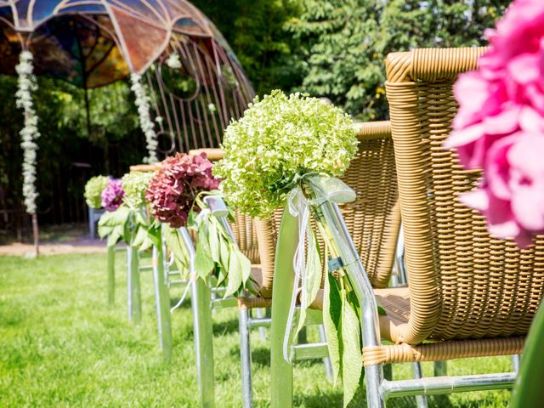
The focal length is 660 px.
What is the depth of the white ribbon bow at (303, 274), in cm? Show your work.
Opposite edges: (297, 187), (292, 360)
Physical size: about 32.2 cm
Apparent size = sqrt((297 - 292)^2 + (360 - 187)^2) = 173 px
Depth = focal length * physical size / apparent size = 660 * 32.2 / 173 = 122.8 cm
